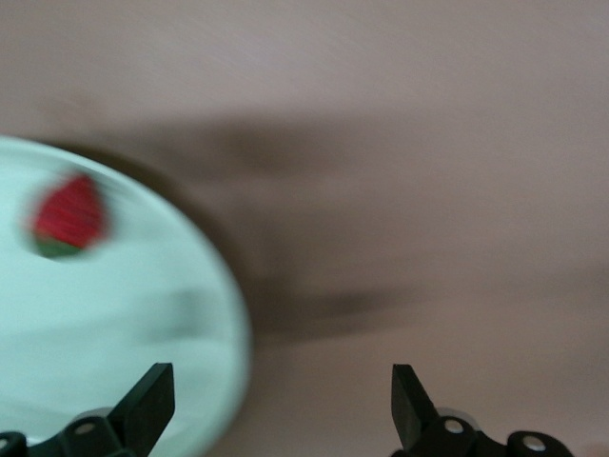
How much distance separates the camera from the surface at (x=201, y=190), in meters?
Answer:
0.182
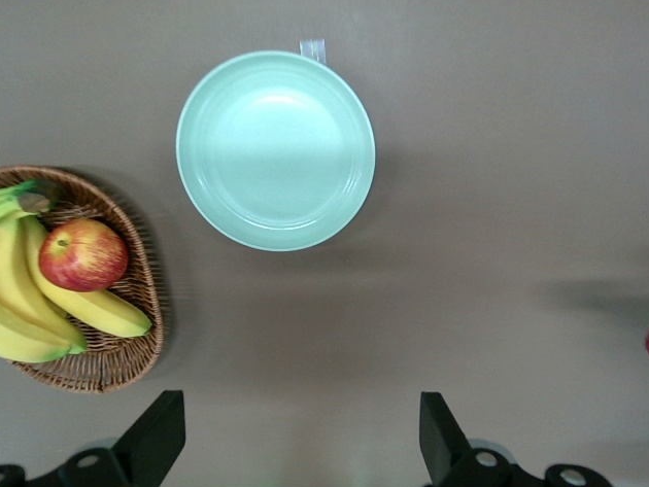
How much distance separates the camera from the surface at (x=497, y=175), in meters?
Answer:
0.431
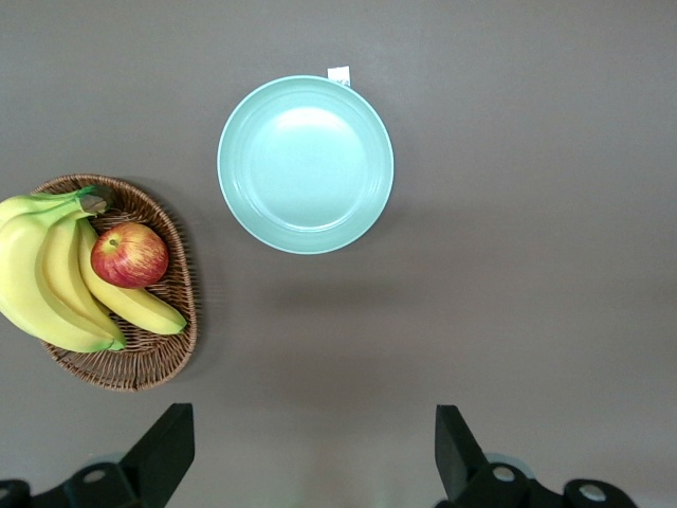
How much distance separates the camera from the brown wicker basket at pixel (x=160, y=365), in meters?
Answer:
0.542
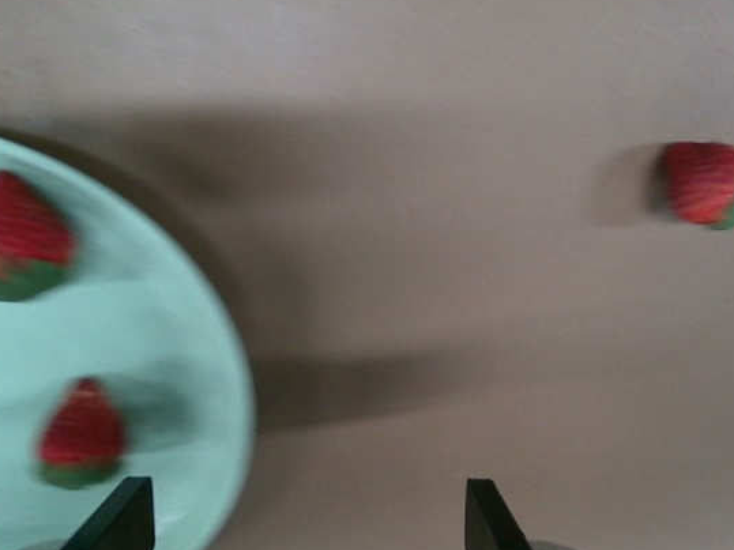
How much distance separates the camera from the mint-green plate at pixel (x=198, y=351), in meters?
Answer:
0.186
